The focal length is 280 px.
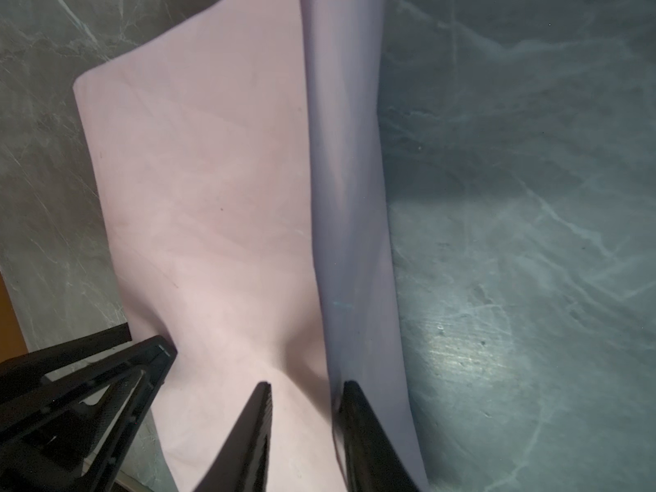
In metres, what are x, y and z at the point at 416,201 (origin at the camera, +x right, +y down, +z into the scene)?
(0.046, -0.022, 0.149)

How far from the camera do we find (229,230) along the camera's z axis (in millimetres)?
97

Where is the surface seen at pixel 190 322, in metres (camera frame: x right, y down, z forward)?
(-0.063, 0.033, 0.123)

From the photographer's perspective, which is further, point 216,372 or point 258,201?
point 216,372

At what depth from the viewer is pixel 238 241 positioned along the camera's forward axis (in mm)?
96

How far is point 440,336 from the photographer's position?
0.162 m

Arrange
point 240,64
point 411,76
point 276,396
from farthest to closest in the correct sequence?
point 411,76, point 276,396, point 240,64

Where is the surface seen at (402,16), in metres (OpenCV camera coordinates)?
(0.035, -0.102, 0.131)

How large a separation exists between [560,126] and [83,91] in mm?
201

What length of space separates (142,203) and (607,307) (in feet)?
0.673

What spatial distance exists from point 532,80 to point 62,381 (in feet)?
0.748

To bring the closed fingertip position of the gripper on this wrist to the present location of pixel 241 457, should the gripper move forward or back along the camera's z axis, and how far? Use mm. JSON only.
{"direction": "back", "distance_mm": 33}

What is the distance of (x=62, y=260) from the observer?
1.042 ft

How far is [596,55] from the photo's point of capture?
11.2cm

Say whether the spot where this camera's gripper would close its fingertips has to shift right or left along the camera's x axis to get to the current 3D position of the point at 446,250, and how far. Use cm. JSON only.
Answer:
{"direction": "right", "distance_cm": 7.0}

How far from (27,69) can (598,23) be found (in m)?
0.443

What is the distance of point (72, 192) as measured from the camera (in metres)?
0.273

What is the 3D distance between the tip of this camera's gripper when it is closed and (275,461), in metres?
0.048

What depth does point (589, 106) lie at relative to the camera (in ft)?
0.383

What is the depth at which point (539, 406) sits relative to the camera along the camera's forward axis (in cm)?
15.2

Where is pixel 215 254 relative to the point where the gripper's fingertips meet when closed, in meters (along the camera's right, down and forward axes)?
(-0.034, -0.045, 0.007)

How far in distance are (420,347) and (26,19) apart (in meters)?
0.434

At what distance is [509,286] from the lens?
143mm

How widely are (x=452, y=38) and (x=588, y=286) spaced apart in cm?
12.0

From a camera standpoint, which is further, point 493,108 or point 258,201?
point 493,108

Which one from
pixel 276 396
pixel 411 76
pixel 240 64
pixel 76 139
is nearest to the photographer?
pixel 240 64

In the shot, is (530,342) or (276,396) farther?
(530,342)
